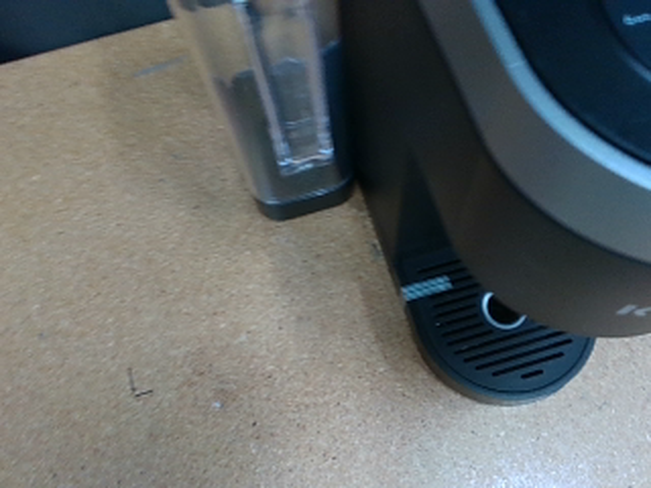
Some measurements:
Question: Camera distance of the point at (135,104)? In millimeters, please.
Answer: About 509 mm

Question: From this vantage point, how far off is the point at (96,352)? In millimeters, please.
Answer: About 437 mm

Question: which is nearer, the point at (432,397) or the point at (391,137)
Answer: The point at (391,137)

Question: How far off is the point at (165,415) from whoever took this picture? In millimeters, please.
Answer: About 420 mm

